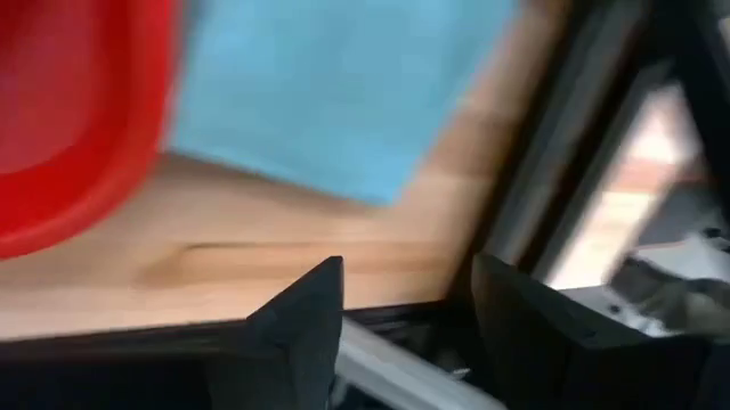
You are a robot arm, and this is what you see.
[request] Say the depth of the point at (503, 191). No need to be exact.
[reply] Maybe 23 cm.
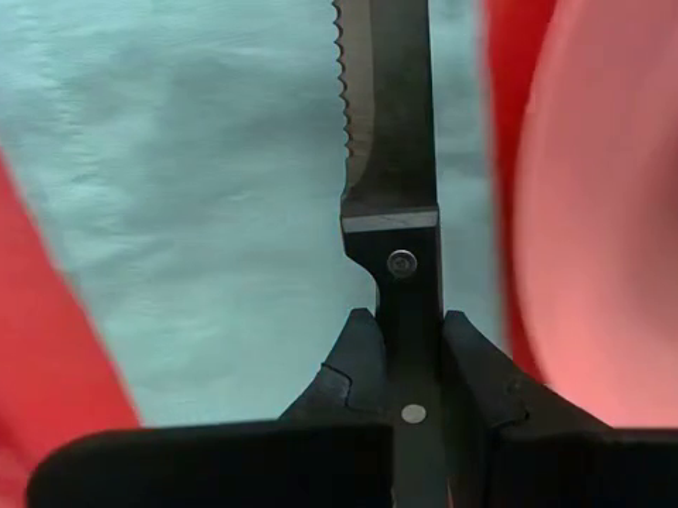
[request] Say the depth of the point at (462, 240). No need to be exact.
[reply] Maybe 13 cm.
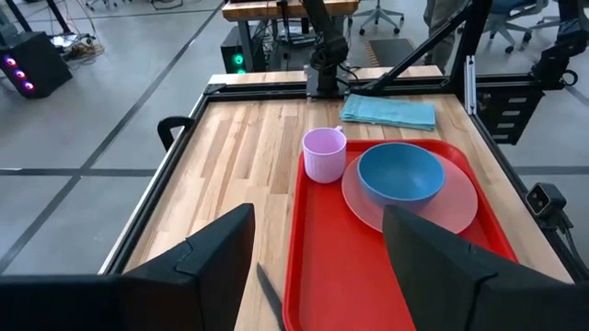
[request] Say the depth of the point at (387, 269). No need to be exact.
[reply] Maybe 49 cm.
